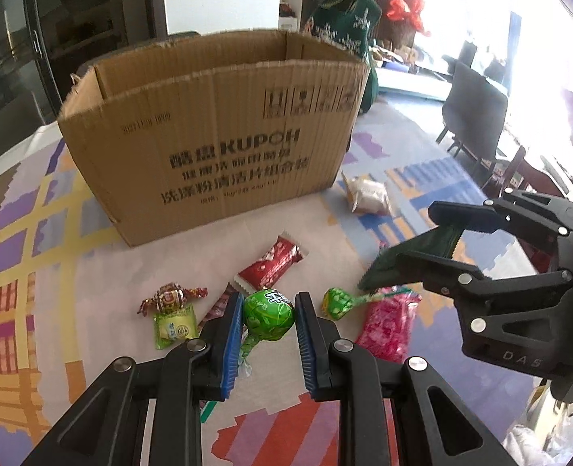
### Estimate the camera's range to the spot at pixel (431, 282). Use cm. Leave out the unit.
11.5

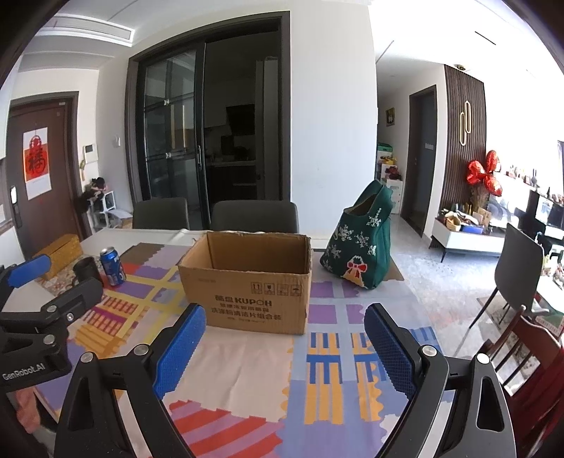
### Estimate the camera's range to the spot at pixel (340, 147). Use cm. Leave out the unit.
136.6

